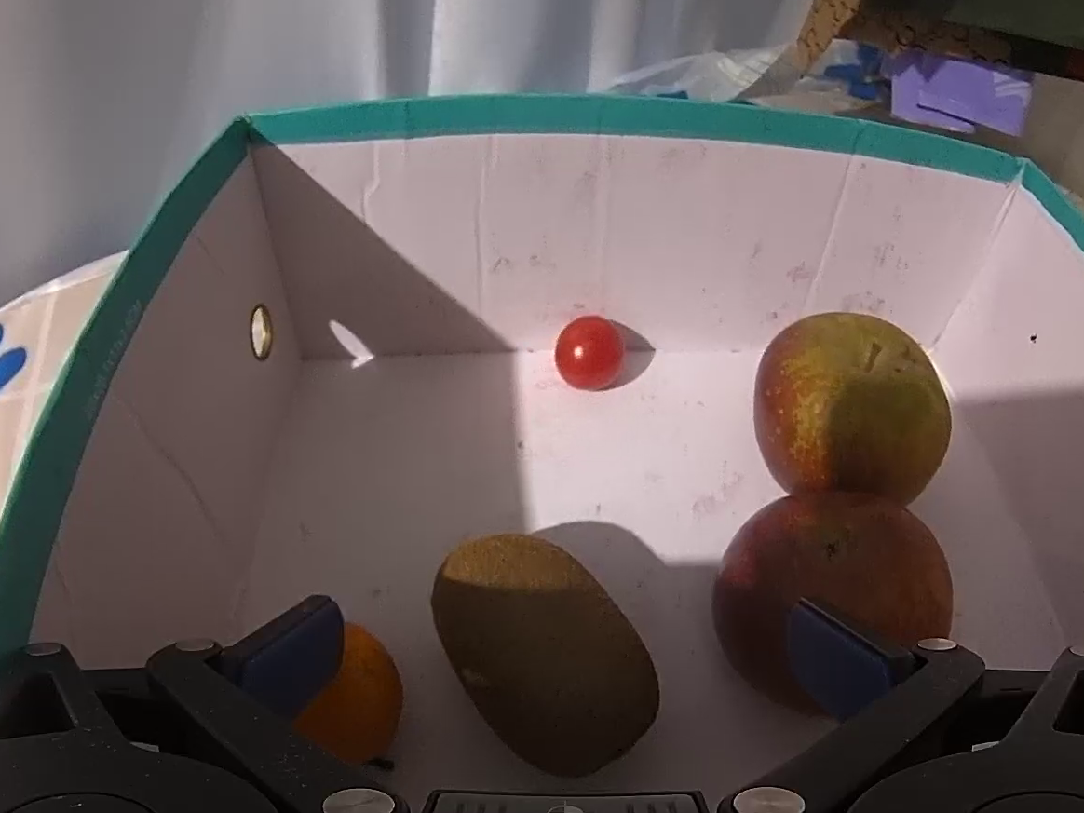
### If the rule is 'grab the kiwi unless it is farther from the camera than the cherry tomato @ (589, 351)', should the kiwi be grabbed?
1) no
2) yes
2

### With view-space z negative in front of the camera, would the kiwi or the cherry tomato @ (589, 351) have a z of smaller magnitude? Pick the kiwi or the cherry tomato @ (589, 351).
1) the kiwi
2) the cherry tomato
1

